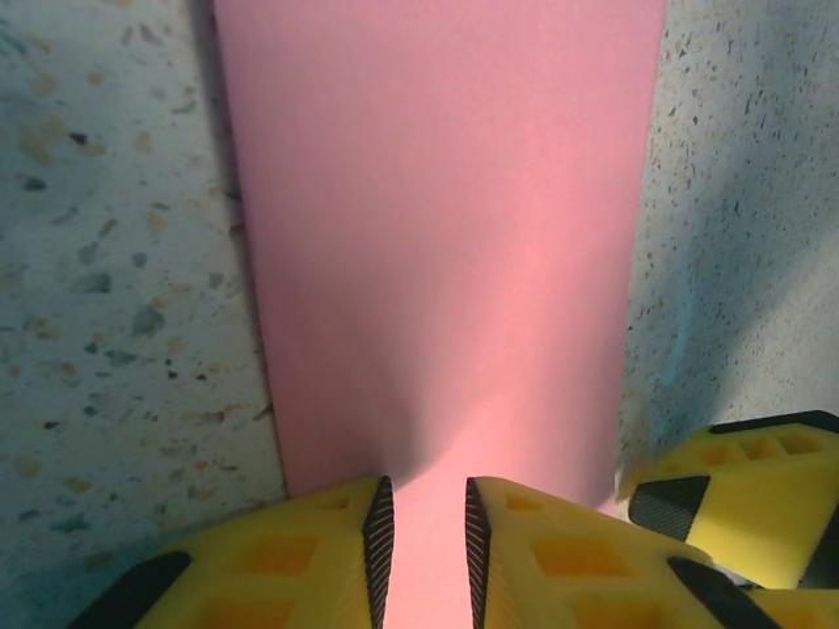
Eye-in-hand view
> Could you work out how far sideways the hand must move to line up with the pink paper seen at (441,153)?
Looks like 0.002 m to the right.
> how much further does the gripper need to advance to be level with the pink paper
About 0.018 m, forward only.
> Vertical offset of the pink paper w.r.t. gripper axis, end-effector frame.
0.058 m up relative to the gripper axis.
